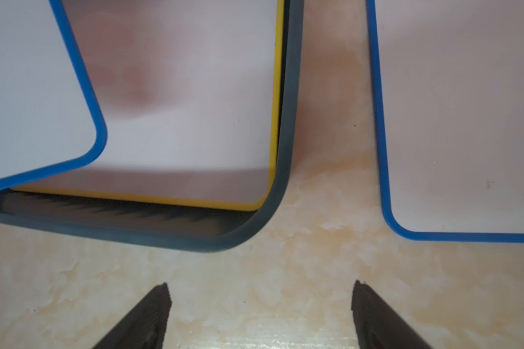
The forward offset of the whiteboard at (479, 51) from the gripper's fingertips along the gripper's axis is 5.1 inches.
Looking through the wrist camera, the vertical separation between the gripper's forward line and the whiteboard at (479, 51) is 3.3 inches up.
Compared with the jaws, the whiteboard at (479, 51) is off to the right.
